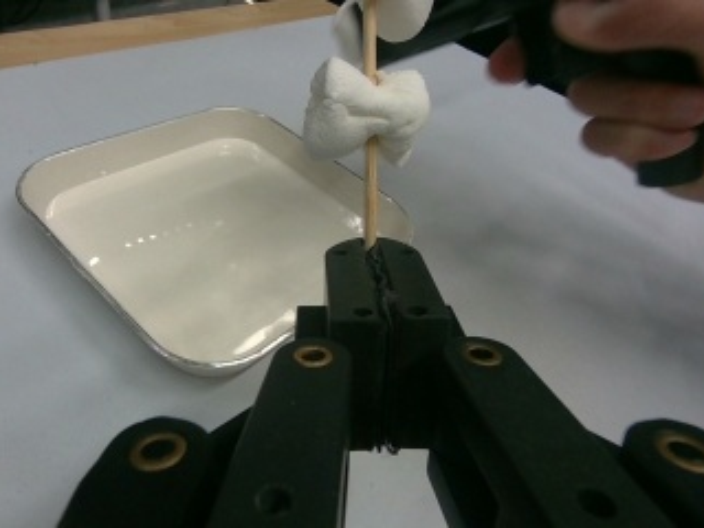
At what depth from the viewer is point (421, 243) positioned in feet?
0.904

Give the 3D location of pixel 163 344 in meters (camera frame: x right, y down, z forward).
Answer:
(-0.075, 0.032, 0.185)

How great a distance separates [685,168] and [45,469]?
0.865ft

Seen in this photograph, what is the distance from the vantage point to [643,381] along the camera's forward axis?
0.242 meters

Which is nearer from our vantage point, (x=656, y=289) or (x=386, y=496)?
(x=386, y=496)

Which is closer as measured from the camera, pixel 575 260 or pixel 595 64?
pixel 595 64

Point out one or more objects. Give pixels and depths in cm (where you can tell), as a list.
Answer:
- threaded marshmallow (364, 106): 10.9 cm
- wooden skewer (368, 166)

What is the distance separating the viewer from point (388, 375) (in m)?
0.077

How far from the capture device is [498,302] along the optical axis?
0.838ft

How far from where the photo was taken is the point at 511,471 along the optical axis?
5.2cm

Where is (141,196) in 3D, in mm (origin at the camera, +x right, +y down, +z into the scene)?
(-109, -35, 241)

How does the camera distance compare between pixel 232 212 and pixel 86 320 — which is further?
pixel 232 212

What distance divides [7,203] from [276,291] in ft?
0.449

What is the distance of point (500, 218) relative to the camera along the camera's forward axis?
312 mm

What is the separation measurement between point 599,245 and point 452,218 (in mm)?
102

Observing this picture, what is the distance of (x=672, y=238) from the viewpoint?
350 millimetres

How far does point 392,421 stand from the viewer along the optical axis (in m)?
0.079

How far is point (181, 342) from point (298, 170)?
13.5 cm
